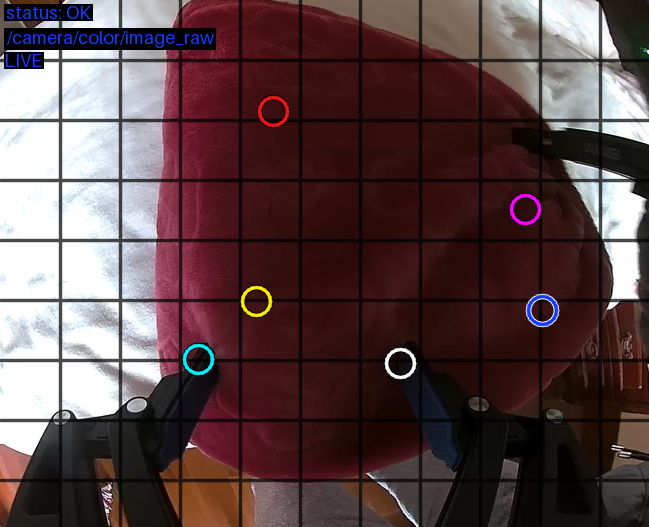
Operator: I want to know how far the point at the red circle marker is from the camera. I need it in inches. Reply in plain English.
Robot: Depth: 4 inches.
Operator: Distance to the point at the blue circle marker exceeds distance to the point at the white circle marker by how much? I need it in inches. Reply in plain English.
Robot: It's 1 inch farther away.
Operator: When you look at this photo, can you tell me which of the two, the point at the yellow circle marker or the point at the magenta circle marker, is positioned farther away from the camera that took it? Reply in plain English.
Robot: The point at the magenta circle marker is further away.
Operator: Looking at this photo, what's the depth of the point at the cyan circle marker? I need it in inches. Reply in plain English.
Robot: 4 inches.
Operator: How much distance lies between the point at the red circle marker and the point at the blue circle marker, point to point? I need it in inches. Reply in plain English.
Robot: Around 7 inches, point to point.
